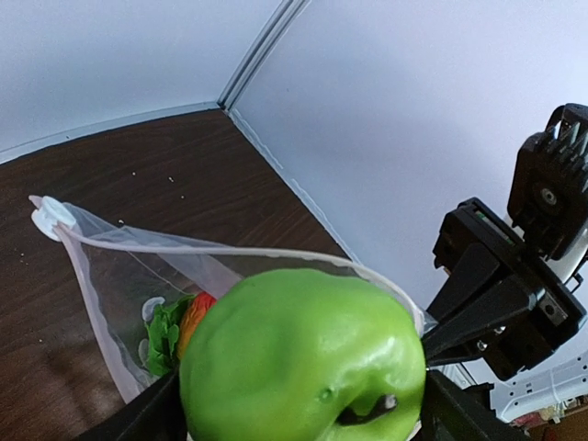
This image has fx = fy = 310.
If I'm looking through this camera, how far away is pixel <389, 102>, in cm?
50.6 cm
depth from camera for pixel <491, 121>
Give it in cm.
43.0 cm
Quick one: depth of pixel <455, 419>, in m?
0.066 m
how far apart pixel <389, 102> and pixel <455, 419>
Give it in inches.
21.0 in
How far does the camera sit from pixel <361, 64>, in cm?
50.0 cm
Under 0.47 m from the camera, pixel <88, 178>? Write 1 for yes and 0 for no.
1
